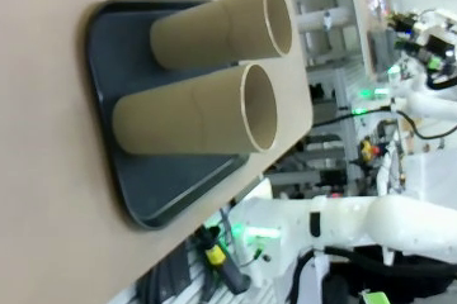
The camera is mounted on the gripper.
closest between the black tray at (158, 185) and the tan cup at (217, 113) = tan cup
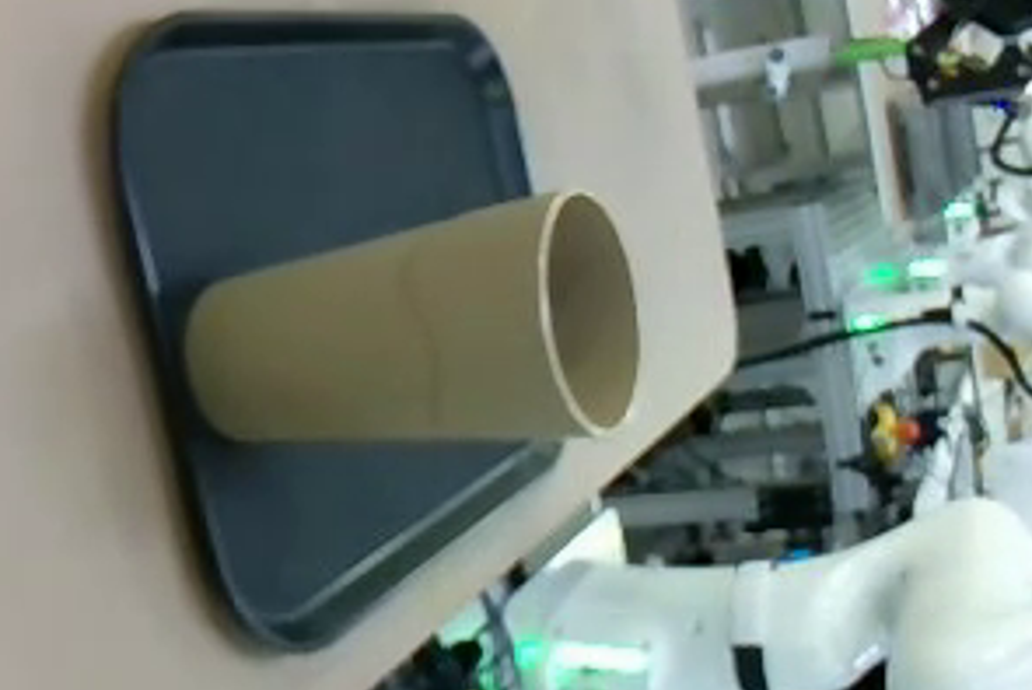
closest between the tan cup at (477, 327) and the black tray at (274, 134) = tan cup
